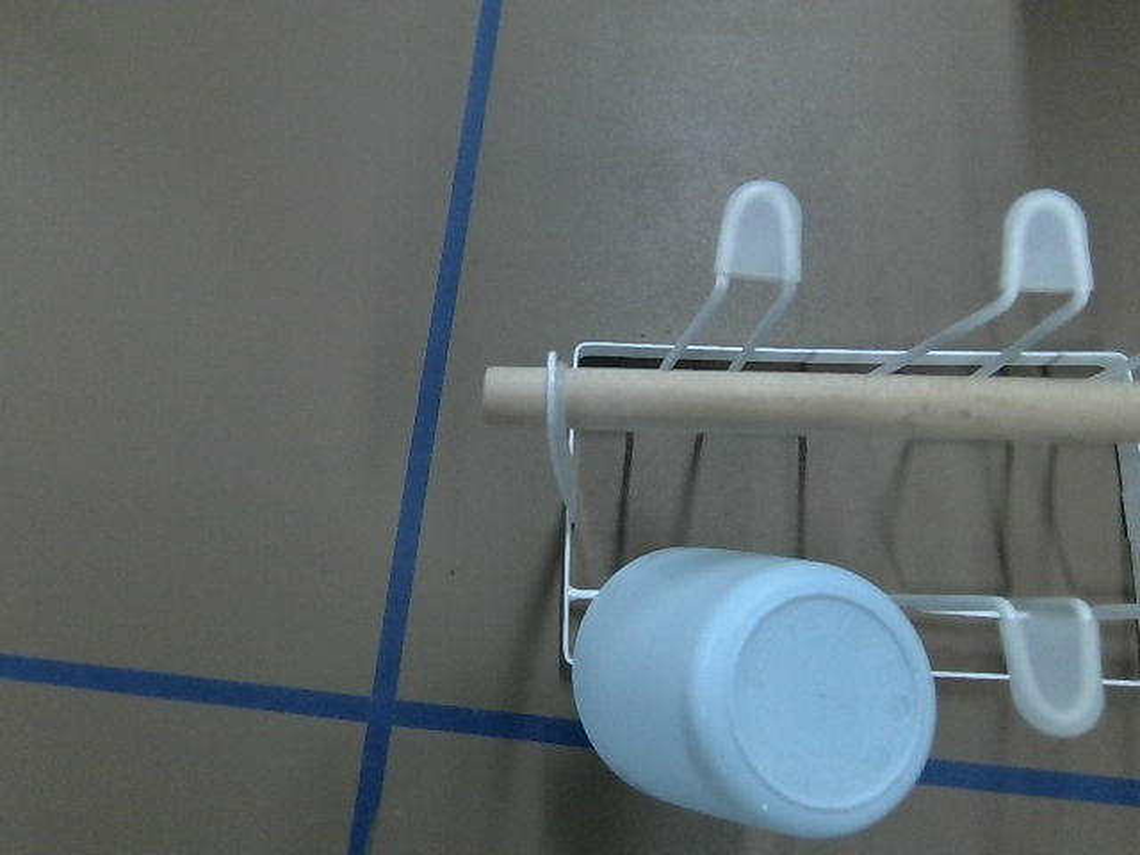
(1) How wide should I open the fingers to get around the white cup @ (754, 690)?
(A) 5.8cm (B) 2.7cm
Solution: A
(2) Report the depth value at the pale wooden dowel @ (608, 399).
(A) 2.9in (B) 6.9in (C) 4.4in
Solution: B
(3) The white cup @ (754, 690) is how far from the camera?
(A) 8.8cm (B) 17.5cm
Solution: B
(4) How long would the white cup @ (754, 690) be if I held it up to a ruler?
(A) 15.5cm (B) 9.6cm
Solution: B
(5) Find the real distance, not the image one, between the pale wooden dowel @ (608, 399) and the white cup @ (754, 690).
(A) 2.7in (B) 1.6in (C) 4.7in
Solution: A
